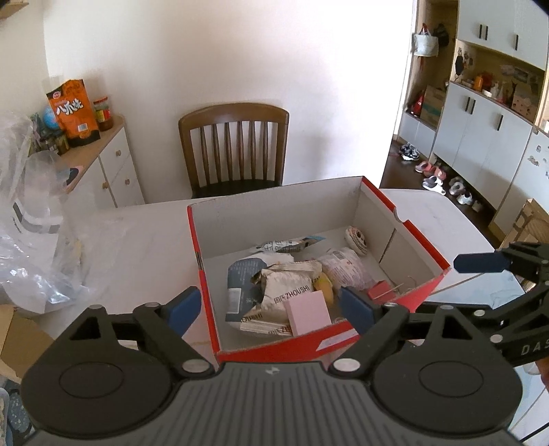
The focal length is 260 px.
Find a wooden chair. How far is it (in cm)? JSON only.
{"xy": [233, 113], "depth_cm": 97.4}
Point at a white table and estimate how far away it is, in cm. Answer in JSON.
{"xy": [137, 233], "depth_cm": 43.9}
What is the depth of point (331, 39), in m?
0.83
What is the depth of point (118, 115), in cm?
88.0
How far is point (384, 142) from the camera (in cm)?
121.2
